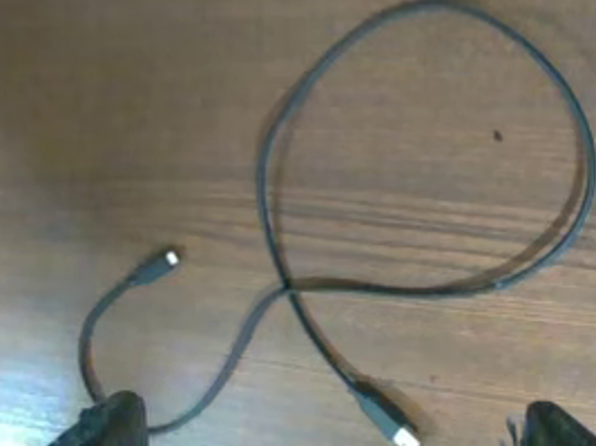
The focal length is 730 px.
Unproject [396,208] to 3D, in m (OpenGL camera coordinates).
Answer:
(0.055, 0.009, -0.400)

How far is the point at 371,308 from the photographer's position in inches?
16.21

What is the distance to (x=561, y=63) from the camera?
1.169 feet

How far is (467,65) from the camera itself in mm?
376

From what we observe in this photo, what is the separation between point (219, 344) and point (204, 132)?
5.13 inches

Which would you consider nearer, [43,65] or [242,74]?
[242,74]

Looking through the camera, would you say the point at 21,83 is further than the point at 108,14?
Yes

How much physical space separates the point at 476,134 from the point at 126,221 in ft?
0.759

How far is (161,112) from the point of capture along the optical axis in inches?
17.96

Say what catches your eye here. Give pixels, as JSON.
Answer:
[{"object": "looped cable", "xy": [581, 170]}]

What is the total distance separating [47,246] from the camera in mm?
503

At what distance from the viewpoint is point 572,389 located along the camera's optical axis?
0.371 meters

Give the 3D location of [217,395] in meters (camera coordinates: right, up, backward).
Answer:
(-0.049, -0.106, -0.459)

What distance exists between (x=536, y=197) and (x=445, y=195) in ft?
0.158

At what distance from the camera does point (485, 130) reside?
375 millimetres

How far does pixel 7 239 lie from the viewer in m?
0.517

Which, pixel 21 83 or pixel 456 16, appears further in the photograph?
pixel 21 83

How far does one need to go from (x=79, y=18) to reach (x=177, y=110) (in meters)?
0.097
